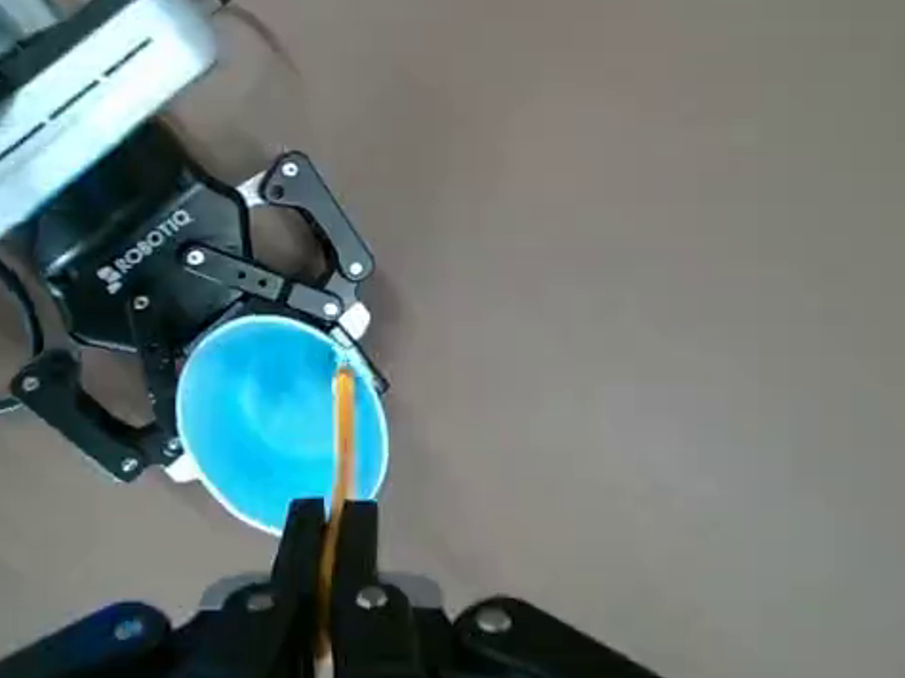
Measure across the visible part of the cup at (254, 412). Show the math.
True size ≈ 8.1 cm
Edge pixels: (181, 375), (384, 477)
Size in pixels = √((384 - 181)² + (477 - 375)²) = 227 px
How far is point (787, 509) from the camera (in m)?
0.356
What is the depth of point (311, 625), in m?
0.118
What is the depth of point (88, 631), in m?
0.101
